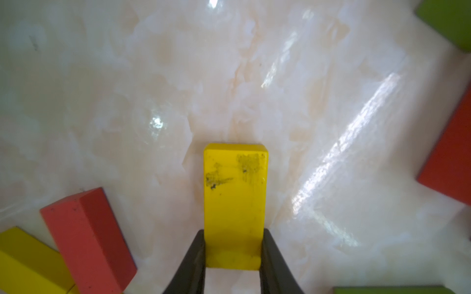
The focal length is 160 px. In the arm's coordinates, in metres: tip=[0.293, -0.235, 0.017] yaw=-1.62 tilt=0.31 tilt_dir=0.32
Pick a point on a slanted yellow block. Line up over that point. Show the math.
Slanted yellow block: at (236, 163)
Spot straight below the gripper: (232, 237)
Offset right in the picture ≈ 0.003 m
Offset up in the picture ≈ 0.045 m
Picture right, in the arm's axes = (cos(yaw), sin(yaw)) = (cos(-1.62), sin(-1.62)) = (-0.049, -0.999)
Picture up, in the arm's axes = (-sin(yaw), cos(yaw)) = (0.999, -0.049)
Move = offset right × picture right + offset up × picture up = 0.003 × (-0.049, -0.999) + 0.045 × (0.999, -0.049) = (0.045, -0.005) m
Target = tip + move = (0.293, -0.235) + (0.045, -0.005) = (0.338, -0.240) m
Length of the move = √(0.045² + (-0.005)²) = 0.045 m
Lined up before the move (within 0.02 m)? 0.045 ≥ 0.02, so no
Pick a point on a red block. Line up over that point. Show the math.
Red block: at (79, 218)
Spot straight below the gripper: (232, 237)
Offset right in the picture ≈ -0.087 m
Offset up in the picture ≈ 0.012 m
Picture right, in the arm's axes = (cos(yaw), sin(yaw)) = (cos(-1.62), sin(-1.62)) = (-0.049, -0.999)
Picture up, in the arm's axes = (-sin(yaw), cos(yaw)) = (0.999, -0.049)
Move = offset right × picture right + offset up × picture up = -0.087 × (-0.049, -0.999) + 0.012 × (0.999, -0.049) = (0.016, 0.086) m
Target = tip + move = (0.293, -0.235) + (0.016, 0.086) = (0.309, -0.149) m
Length of the move = √(0.016² + 0.086²) = 0.087 m
Lined up before the move (within 0.02 m)? 0.087 ≥ 0.02, so no
